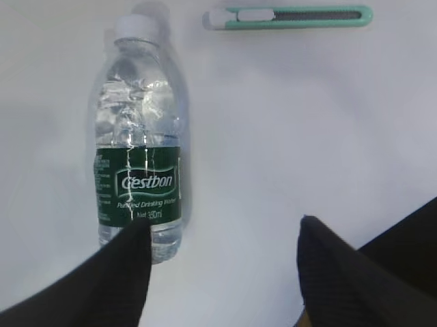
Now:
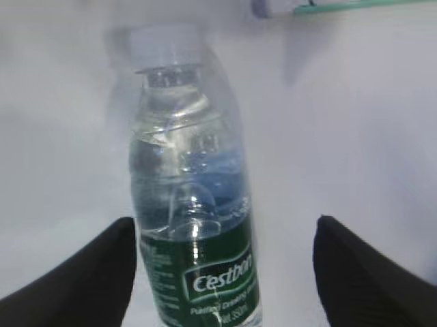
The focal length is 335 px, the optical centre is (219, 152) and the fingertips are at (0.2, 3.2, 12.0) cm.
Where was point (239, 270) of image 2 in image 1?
[158, 181]
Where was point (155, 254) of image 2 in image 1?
[100, 160]
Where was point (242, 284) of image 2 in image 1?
[160, 194]
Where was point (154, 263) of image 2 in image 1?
[99, 168]
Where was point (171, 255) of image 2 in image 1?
[110, 160]
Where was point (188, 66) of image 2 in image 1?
[149, 41]
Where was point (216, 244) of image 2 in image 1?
[143, 153]
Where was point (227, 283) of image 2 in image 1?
[146, 187]
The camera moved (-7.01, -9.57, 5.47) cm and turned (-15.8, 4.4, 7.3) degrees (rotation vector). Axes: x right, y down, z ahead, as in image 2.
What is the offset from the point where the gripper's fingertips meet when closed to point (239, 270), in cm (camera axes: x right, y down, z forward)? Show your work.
Match in image 1: (158, 181)
Lens distortion: small
Without the rotation = (158, 181) rotated by (15.8, -4.4, -7.3) degrees = (128, 97)
Parallax in y = 97 - 270 = -173 px
Pixels from centre = 97 - 152 = -55 px
Depth = (focal length * move down - pixels from centre * move ahead) / parallax = (335 * (-9.57) - (-55) * 5.47) / (-173) = (-3205.95 - (-300.85)) / (-173) = -2905.1 / (-173) = 16.8 cm
Right of the camera = (x - centre x) * depth / focal length = (239 - 219) * 16.8 / 335 = 1.0 cm
Down from the camera = (y - centre y) * depth / focal length = (270 - 152) * 16.8 / 335 = 5.9 cm
Offset = (right, down, depth) - fingertips = (1.0, 5.9, 16.8) - (0.2, 3.2, 12.0) = (0.8, 2.7, 4.8) cm
Would closing now pinch that exact spot? no
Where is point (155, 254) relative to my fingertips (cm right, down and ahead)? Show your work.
Match in image 1: (100, 160)
Lens distortion: small
Without the rotation = (100, 160) rotated by (15.8, -4.4, -7.3) degrees = (63, 83)
Parallax in y = 83 - 254 = -171 px
Pixels from centre = 83 - 152 = -69 px
Depth = (focal length * move down - pixels from centre * move ahead) / parallax = (335 * (-9.57) - (-69) * 5.47) / (-171) = (-3205.95 - (-377.43)) / (-171) = -2828.52 / (-171) = 16.5 cm
Right of the camera = (x - centre x) * depth / focal length = (155 - 219) * 16.5 / 335 = -3.2 cm
Down from the camera = (y - centre y) * depth / focal length = (254 - 152) * 16.5 / 335 = 5.0 cm
Offset = (right, down, depth) - fingertips = (-3.2, 5.0, 16.5) - (0.2, 3.2, 12.0) = (-3.4, 1.8, 4.5) cm
Would closing now pinch that exact spot? no
